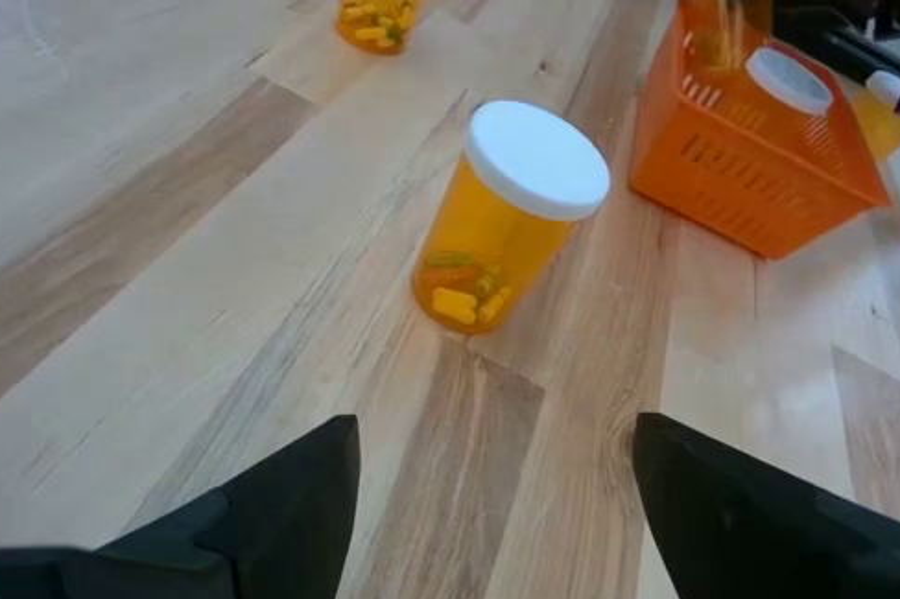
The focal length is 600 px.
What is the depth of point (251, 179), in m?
0.221
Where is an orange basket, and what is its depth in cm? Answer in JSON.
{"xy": [769, 183], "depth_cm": 27.9}
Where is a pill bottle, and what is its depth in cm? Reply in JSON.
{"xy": [528, 187], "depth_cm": 16.0}
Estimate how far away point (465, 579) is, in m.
0.160
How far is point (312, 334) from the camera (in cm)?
19.0
